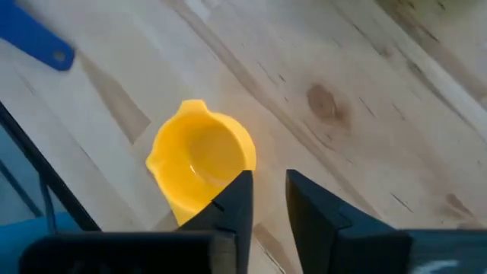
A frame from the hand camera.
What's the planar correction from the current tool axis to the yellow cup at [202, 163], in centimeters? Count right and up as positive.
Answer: [-4.8, -3.4]
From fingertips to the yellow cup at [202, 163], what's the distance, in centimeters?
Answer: 10.3
